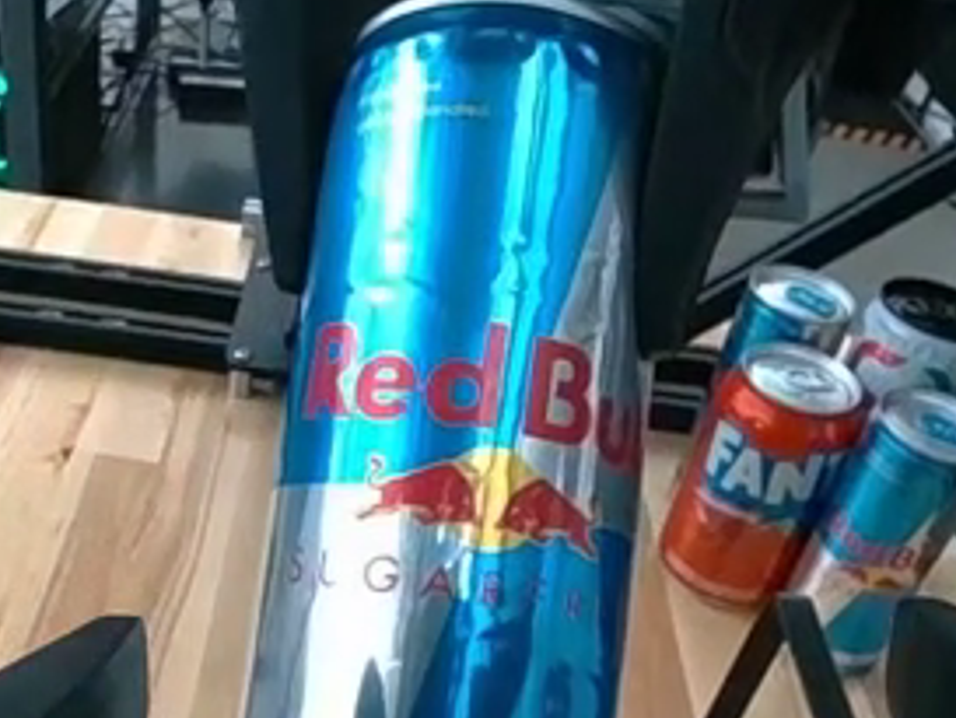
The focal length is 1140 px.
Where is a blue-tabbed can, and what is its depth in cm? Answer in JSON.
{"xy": [912, 485], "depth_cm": 47.3}
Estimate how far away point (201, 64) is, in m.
2.53
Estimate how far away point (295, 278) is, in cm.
17.6
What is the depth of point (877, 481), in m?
0.48
